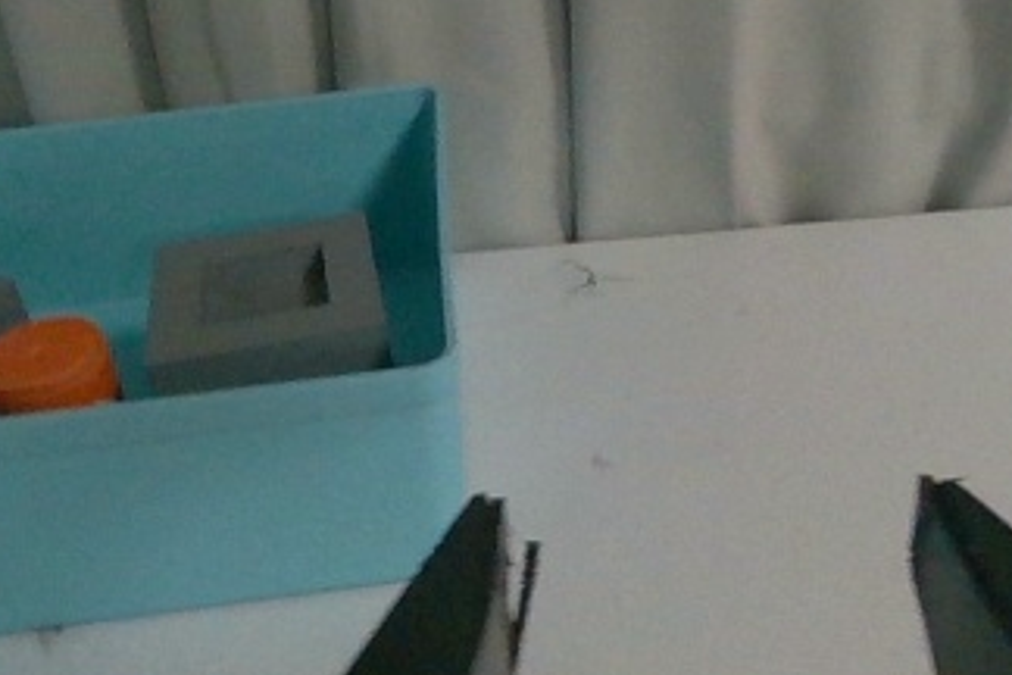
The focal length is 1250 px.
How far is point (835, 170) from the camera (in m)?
0.66
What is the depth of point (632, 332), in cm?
59.4
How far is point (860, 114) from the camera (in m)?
0.64
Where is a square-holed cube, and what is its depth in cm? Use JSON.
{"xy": [257, 307], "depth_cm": 48.9}
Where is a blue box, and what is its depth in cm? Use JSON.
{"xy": [188, 501], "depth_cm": 43.3}
